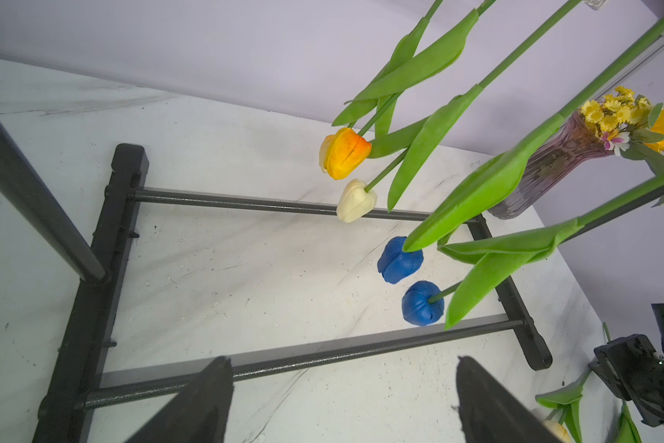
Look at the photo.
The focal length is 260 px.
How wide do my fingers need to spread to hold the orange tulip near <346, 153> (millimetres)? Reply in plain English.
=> Side to side, the width of the orange tulip near <346, 153> is about 38 millimetres.
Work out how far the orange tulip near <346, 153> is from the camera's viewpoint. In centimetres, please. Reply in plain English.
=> The orange tulip near <346, 153> appears at a camera distance of 21.7 centimetres.
